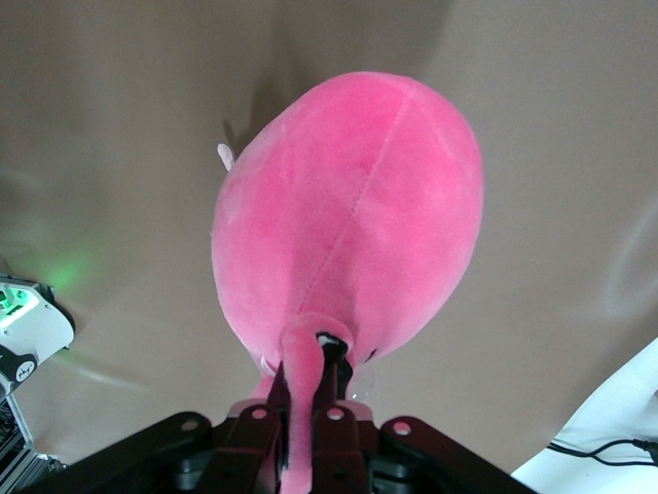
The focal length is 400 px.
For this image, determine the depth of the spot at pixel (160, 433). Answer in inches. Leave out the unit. 4.2
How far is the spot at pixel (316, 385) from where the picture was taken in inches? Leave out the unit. 5.2
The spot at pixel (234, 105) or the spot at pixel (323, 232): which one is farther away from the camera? spot at pixel (234, 105)
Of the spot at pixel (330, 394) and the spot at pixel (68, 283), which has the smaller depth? spot at pixel (330, 394)
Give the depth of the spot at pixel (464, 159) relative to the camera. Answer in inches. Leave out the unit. 7.2
